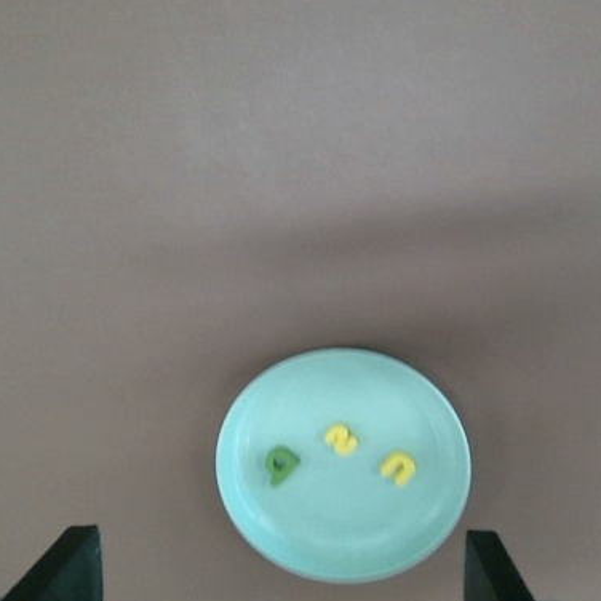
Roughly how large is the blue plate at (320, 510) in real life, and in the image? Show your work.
Real size ≈ 19.6 cm
Edge pixels: (216, 465), (469, 465)
Size in pixels = 469 − 216 = 253 px
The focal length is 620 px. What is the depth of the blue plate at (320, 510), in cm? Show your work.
Distance = focal length × real size / size in pixels = 620 × 19.6 / 253 = 48.0 cm
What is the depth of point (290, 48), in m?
0.431
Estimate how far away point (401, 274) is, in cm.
46.5
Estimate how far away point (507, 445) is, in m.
0.493
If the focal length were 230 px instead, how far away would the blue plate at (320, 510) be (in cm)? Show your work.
Distance = focal length × real size / size in pixels = 230 × 19.6 / 253 = 17.8 cm
